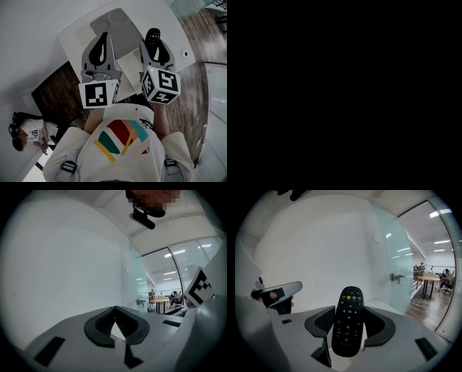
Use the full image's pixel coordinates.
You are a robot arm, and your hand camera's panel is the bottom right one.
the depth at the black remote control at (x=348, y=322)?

The black remote control at (x=348, y=322) sits about 3.4 inches away.

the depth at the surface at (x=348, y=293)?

The surface at (x=348, y=293) sits about 4.5 inches away.

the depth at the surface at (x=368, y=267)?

The surface at (x=368, y=267) sits about 20.2 inches away.

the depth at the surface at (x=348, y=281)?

The surface at (x=348, y=281) sits about 19.1 inches away.

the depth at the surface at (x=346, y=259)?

The surface at (x=346, y=259) sits about 17.9 inches away.

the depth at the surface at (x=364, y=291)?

The surface at (x=364, y=291) sits about 21.1 inches away.

